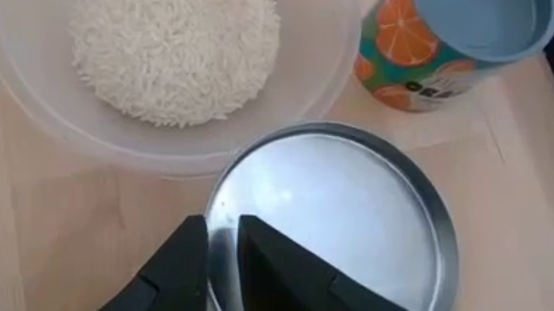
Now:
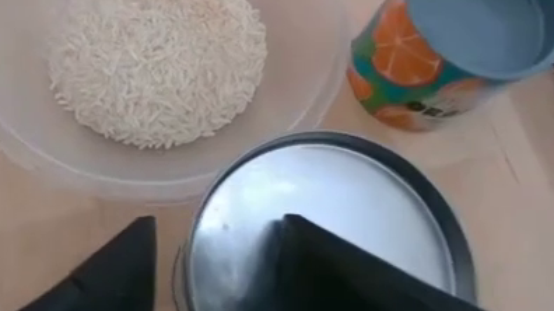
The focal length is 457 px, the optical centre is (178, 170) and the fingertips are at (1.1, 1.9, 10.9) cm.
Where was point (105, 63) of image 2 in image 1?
[126, 43]
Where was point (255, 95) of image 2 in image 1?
[266, 83]
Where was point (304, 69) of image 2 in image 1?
[313, 55]
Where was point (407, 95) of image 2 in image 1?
[406, 75]
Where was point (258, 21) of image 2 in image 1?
[273, 13]
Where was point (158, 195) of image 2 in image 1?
[173, 169]
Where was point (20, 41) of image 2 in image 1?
[48, 17]
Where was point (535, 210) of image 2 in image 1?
[517, 189]
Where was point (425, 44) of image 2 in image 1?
[425, 25]
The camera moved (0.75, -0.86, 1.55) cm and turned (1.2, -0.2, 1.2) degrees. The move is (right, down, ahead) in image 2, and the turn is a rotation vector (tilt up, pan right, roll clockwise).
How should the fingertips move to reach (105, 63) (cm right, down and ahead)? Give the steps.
Same point in image 1: (126, 43)
Lens distortion: small
With the camera's turn undone = (126, 43) rotated by (-1.2, 0.2, -1.2) degrees = (125, 54)
Parallax in x = 125 - 105 = 20 px
Pixels from centre = 125 - 178 = -53 px
Depth = (focal length * move right - pixels from centre * move ahead) / parallax = (457 * 0.75 - (-53) * 1.55) / 20 = (342.75 - (-82.15)) / 20 = 424.9 / 20 = 21.2 cm
Right of the camera = (x - centre x) * depth / focal length = (105 - 178) * 21.2 / 457 = -3.4 cm
Down from the camera = (y - centre y) * depth / focal length = (63 - 170) * 21.2 / 457 = -5.0 cm
Offset = (right, down, depth) - fingertips = (-3.4, -5.0, 21.2) - (1.1, 1.9, 10.9) = (-4.5, -6.9, 10.3) cm
If I closed now, would that point be between the fingertips? no
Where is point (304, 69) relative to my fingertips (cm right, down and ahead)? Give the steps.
Same point in image 1: (313, 55)
Lens distortion: small
With the camera's turn undone = (313, 55) rotated by (-1.2, 0.2, -1.2) degrees = (312, 62)
Parallax in x = 312 - 304 = 8 px, too small to triangulate
Depth ~ 18.9 cm
Right of the camera = (x - centre x) * depth / focal length = (304 - 178) * 18.9 / 457 = 5.2 cm
Down from the camera = (y - centre y) * depth / focal length = (69 - 170) * 18.9 / 457 = -4.2 cm
Offset = (right, down, depth) - fingertips = (5.2, -4.2, 18.9) - (1.1, 1.9, 10.9) = (4.1, -6.1, 8.0) cm
If I closed now, would that point be between the fingertips? no
